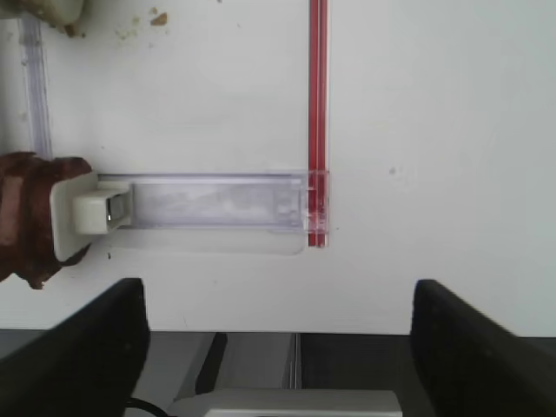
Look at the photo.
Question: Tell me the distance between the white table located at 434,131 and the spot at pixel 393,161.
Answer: 2.8 cm.

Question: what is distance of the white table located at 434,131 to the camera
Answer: 24.6 cm.

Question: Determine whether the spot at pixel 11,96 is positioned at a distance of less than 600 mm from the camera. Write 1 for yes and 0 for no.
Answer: 1

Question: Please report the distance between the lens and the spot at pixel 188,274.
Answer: 26.5 cm.

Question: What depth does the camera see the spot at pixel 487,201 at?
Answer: 25.1 cm.

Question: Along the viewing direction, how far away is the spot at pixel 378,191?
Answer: 25.3 cm.

